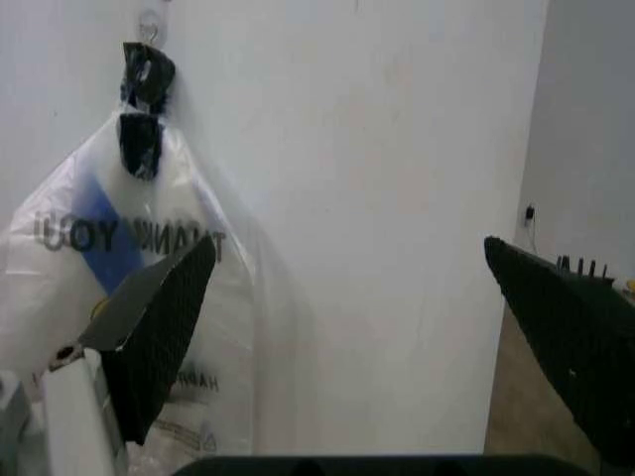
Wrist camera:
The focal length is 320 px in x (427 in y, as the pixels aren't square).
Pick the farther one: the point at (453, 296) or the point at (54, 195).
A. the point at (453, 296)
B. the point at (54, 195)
A.
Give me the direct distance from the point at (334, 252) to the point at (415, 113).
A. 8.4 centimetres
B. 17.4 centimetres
B.
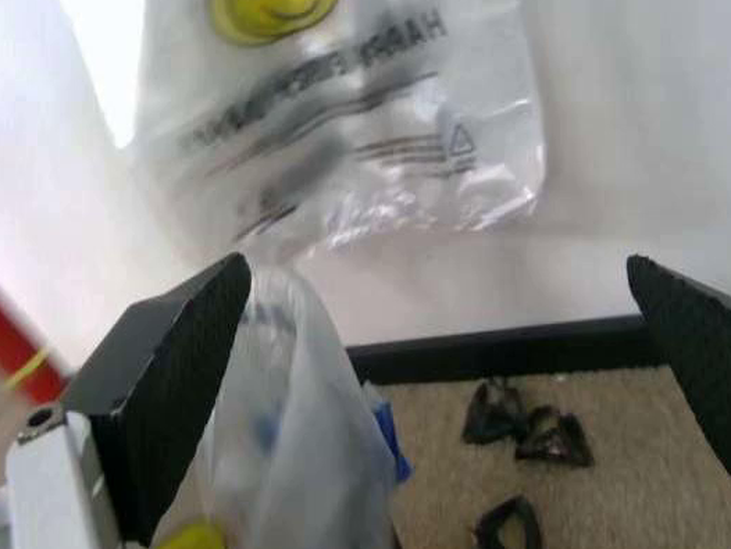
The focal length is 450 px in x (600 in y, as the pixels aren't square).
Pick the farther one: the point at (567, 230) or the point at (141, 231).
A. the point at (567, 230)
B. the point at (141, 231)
B.
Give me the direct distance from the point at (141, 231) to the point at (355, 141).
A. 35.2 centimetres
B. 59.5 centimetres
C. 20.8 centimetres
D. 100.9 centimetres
A.
